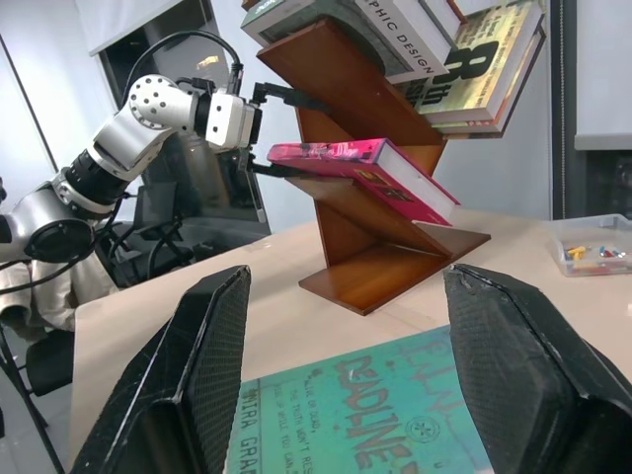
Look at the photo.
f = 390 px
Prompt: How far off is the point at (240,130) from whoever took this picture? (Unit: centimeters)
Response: 39 cm.

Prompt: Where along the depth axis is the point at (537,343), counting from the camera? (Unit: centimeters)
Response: 6 cm.

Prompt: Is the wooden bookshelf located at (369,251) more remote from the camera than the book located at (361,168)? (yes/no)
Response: Yes.

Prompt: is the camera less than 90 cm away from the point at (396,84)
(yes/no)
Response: Yes.

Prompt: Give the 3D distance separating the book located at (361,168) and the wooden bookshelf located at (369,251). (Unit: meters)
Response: 0.28 m.

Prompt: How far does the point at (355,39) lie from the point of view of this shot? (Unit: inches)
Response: 17 in.

